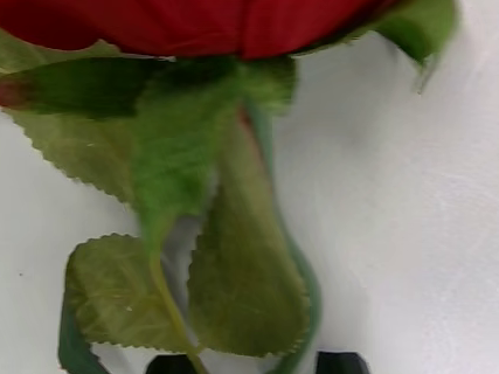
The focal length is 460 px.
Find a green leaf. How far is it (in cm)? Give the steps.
Pixel: (108, 290)
Edges: (91, 239), (135, 346)
Span in pixels = sqrt((135 - 91)^2 + (346 - 239)^2) = 116 px
Actual span: about 2.6 cm
Depth = focal length * actual span / span in pixels = 460 * 2.6 / 116 = 10.3 cm
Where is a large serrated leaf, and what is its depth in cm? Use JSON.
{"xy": [90, 152], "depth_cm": 9.9}
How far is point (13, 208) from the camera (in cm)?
11.6
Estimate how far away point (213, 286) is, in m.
0.100
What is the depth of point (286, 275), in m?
0.096
